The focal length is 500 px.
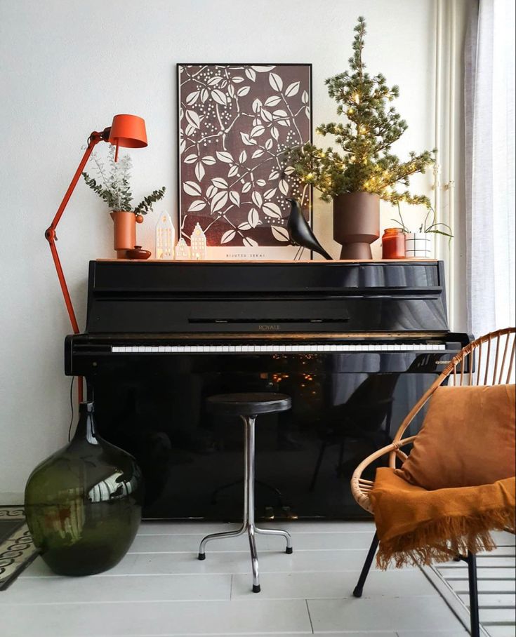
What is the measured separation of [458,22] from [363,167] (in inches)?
45.5

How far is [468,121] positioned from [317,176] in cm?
92

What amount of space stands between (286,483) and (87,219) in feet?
5.87

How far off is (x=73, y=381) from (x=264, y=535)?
1.32m

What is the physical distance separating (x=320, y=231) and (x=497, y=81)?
1106mm

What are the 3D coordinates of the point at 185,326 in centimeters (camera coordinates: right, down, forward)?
(-34, 4, 237)

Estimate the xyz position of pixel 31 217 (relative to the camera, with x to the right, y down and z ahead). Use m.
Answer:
(-1.27, -0.57, 2.82)

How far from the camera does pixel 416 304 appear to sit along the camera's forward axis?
2424 mm

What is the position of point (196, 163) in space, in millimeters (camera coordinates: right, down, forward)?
(-346, -876, 2834)

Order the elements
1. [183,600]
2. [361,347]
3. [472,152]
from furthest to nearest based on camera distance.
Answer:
[472,152], [361,347], [183,600]

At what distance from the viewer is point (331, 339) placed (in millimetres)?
2240

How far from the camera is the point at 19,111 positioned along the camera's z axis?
111 inches

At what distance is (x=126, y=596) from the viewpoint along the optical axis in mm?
1758

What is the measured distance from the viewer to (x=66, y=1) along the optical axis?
112 inches

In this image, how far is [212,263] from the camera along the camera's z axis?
2463mm

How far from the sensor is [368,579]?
1874mm

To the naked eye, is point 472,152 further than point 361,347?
Yes

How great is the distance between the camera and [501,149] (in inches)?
90.8

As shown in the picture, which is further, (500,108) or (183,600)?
(500,108)

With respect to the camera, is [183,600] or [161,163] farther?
[161,163]

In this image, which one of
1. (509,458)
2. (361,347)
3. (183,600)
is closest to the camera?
(509,458)

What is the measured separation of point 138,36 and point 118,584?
2.77m

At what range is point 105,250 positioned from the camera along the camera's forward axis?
2824 millimetres
